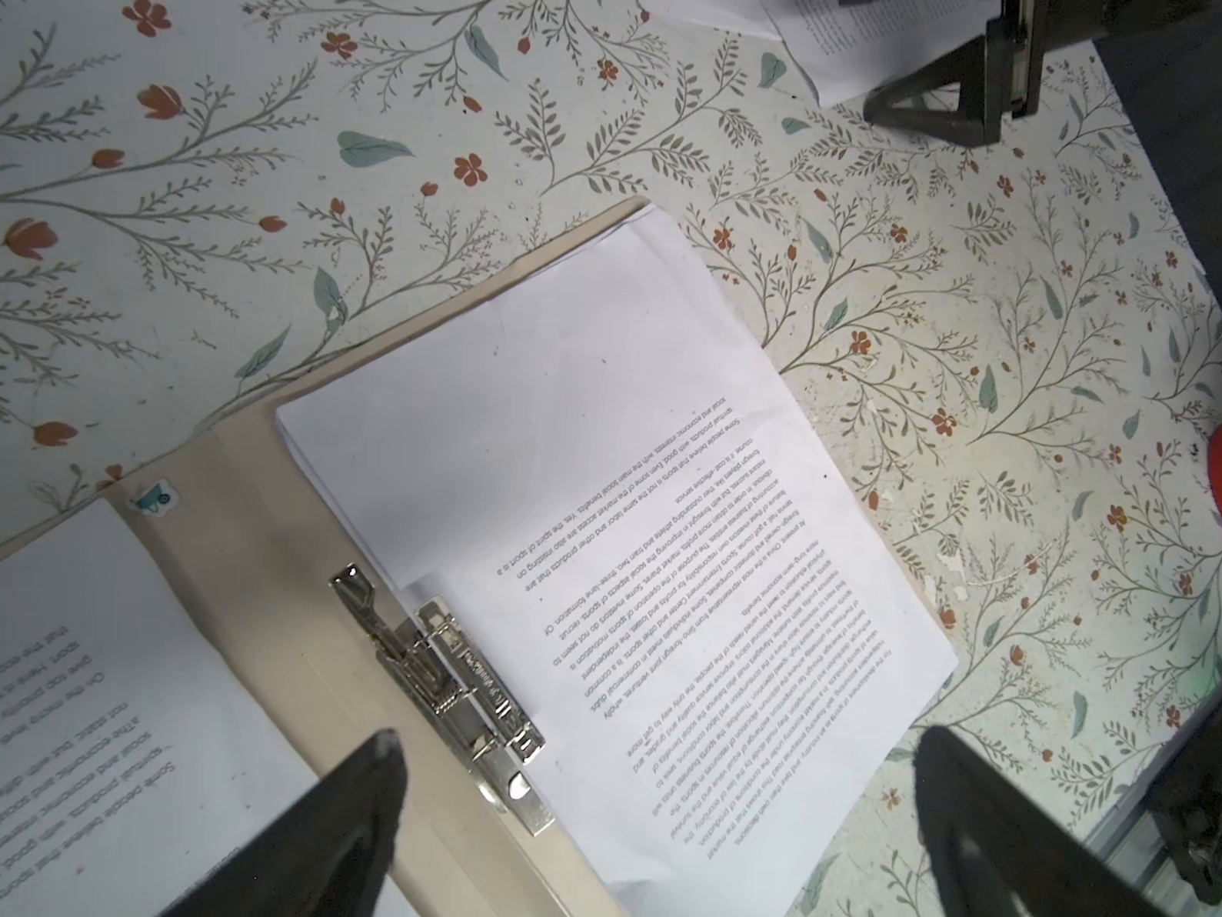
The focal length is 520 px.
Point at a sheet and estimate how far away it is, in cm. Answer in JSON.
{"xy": [574, 466], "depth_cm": 25.0}
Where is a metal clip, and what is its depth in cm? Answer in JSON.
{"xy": [430, 655], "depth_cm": 21.4}
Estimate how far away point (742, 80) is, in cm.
33.7
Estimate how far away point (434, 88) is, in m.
0.267
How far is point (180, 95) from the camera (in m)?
0.228
